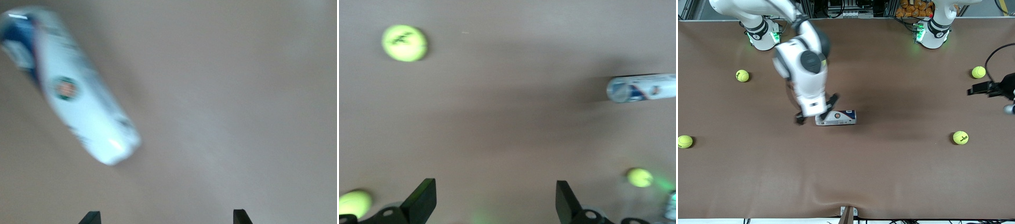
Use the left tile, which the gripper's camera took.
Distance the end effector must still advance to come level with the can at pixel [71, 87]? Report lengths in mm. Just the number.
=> 119
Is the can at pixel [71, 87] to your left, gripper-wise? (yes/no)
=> yes
